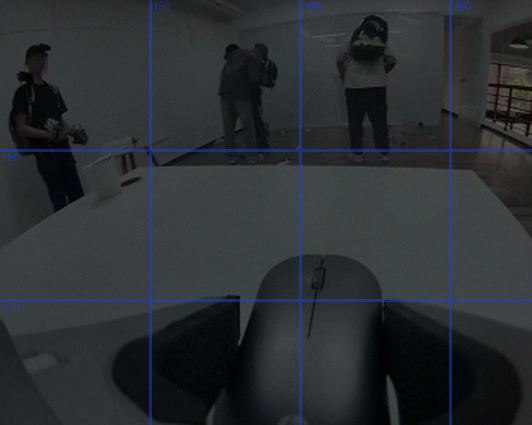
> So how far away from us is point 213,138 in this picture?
4.09 meters
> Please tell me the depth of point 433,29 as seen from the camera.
2.43 meters
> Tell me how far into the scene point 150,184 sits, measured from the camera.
0.50 meters
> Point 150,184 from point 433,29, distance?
4.69 meters
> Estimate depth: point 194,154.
3.66 meters
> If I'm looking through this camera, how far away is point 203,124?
3.79 meters
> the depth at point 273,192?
0.35 meters
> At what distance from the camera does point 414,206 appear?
0.25 meters
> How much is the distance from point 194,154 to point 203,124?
0.59 meters
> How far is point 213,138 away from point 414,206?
4.24 meters
